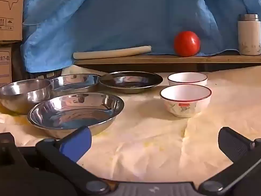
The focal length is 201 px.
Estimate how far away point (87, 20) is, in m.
0.587
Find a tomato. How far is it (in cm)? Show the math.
Position in the image: (186, 43)
Endpoints: (173, 43), (200, 43)
Span in pixels = 200 - 173 = 27 px
Actual span ≈ 6.7 cm
Depth = focal length · actual span / span in pixels = 201 · 6.7 / 27 = 49.9 cm
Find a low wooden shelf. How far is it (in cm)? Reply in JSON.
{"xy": [192, 57], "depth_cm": 50.1}
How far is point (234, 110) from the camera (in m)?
0.256
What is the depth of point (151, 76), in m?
0.504
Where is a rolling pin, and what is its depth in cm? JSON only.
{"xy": [112, 52], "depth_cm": 56.3}
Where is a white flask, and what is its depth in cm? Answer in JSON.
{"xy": [249, 35], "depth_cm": 44.8}
